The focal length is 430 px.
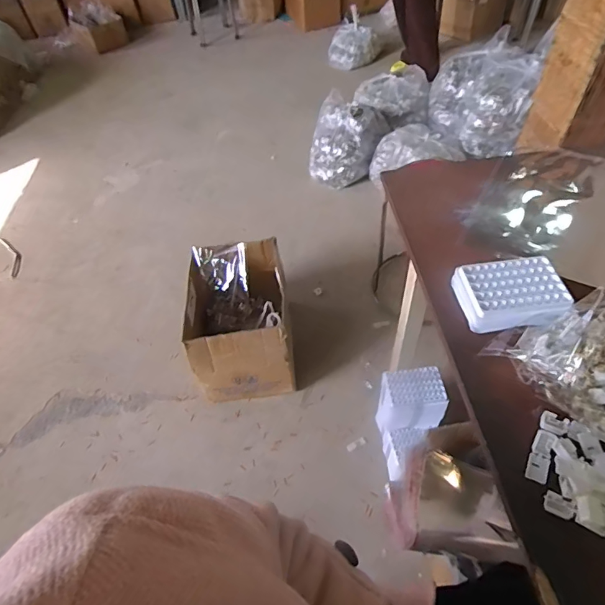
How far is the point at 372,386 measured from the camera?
1296 millimetres

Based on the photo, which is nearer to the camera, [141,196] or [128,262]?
[128,262]

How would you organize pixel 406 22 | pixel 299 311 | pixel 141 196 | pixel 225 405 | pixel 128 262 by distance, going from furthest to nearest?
pixel 406 22 > pixel 141 196 > pixel 128 262 > pixel 299 311 > pixel 225 405

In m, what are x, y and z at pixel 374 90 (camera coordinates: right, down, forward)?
(0.349, -1.027, 2.091)

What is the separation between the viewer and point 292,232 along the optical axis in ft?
6.071

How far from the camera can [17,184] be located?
2180 mm

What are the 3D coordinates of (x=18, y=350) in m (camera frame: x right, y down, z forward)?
(-0.992, 0.166, 1.502)

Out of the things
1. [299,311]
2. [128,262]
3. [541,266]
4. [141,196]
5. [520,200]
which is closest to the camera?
[541,266]

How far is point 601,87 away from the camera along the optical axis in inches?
48.12

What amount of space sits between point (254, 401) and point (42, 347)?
2.614 feet

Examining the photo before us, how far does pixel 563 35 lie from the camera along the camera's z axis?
1.327 meters

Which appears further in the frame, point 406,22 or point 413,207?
point 406,22

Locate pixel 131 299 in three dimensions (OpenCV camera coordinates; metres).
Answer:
(-0.646, -0.013, 1.625)

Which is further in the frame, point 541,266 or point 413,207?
point 413,207

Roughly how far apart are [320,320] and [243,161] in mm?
1105

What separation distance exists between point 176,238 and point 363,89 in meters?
1.194

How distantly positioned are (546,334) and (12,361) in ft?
5.248

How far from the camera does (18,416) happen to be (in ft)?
4.397

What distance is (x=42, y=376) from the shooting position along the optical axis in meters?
1.414

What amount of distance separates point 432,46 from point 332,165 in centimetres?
120.8

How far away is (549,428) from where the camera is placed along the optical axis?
0.486 metres

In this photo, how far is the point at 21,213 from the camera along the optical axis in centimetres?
208.6

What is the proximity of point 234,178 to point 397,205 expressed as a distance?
4.986 ft
